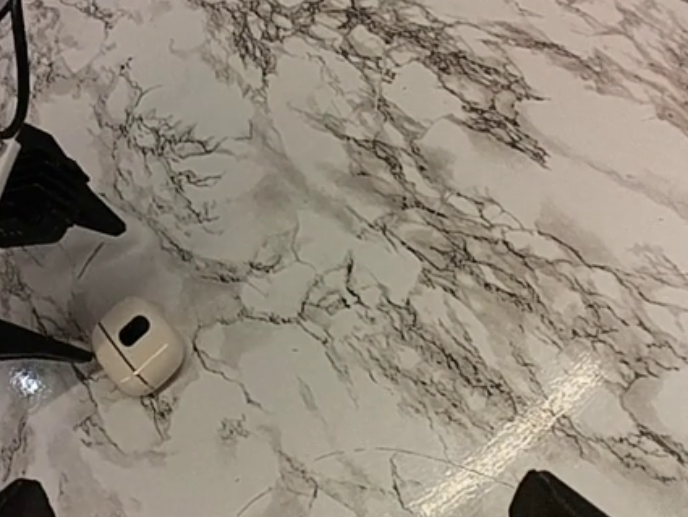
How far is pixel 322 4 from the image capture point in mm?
424

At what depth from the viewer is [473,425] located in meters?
0.262

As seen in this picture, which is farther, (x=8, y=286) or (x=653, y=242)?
(x=8, y=286)

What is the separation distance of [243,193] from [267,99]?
0.261 feet

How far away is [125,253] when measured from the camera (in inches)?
13.08

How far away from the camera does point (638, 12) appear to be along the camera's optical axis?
383 mm

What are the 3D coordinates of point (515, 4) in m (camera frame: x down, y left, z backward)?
(-0.199, -0.141, -0.400)

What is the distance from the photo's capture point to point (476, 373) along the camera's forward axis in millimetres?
274

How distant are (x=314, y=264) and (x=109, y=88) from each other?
0.803ft

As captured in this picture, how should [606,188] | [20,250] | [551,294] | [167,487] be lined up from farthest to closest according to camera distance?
[20,250] → [606,188] → [551,294] → [167,487]

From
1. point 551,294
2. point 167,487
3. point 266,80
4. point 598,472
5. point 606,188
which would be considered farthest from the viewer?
point 266,80

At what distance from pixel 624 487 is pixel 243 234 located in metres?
0.253

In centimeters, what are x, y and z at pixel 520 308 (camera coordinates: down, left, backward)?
(2.7, -9.4, -28.7)

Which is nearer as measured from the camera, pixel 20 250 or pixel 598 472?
pixel 598 472

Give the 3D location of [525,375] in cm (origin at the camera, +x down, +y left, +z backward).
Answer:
(5.9, -9.3, -27.0)

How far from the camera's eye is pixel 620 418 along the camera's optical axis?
9.93 inches

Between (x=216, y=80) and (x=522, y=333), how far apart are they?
0.917 ft

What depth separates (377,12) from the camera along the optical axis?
41.0 centimetres

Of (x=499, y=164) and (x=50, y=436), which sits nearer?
(x=50, y=436)

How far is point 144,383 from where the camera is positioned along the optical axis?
0.912 feet

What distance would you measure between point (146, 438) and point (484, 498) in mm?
176

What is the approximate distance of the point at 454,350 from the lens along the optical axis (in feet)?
0.921

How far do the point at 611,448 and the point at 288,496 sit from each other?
0.527 feet
